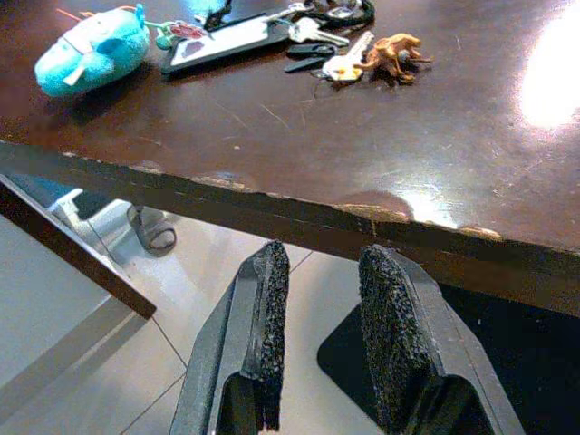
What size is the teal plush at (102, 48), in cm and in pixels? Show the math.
Physical span ≈ 9.2 cm
Edges: (35, 75), (148, 30)
Span in pixels = √((148 − 35)² + (75 − 30)²) = 122 px
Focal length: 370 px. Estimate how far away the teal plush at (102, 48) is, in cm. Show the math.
Distance = focal length × physical span ÷ span in pixels = 370 × 9.2 ÷ 122 = 27.9 cm
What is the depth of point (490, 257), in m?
0.14
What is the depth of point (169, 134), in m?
0.23
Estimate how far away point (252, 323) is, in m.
0.07
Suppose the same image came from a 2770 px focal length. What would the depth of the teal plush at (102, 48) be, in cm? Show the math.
Distance = focal length × physical span ÷ span in pixels = 2770 × 9.2 ÷ 122 = 208.9 cm
